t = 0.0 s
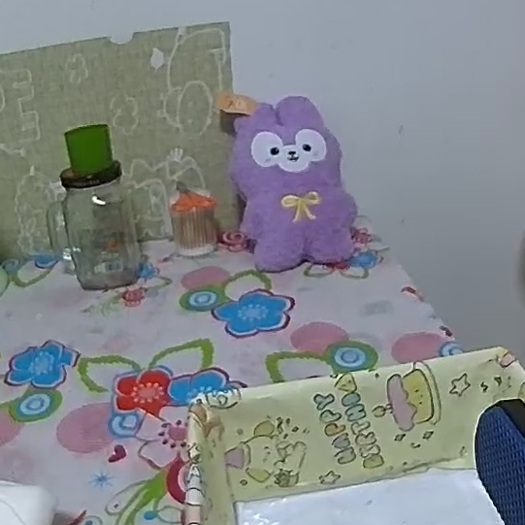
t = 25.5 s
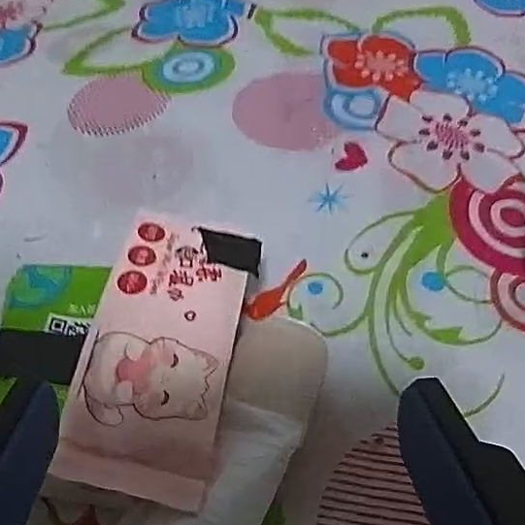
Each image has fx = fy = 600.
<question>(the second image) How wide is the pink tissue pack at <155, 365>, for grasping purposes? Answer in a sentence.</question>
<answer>Measured across, the pink tissue pack at <155, 365> comes to 3.9 cm.</answer>
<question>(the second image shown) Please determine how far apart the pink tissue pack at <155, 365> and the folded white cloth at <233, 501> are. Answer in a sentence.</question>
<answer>The segment joining the pink tissue pack at <155, 365> and the folded white cloth at <233, 501> has a length of 4.1 cm.</answer>
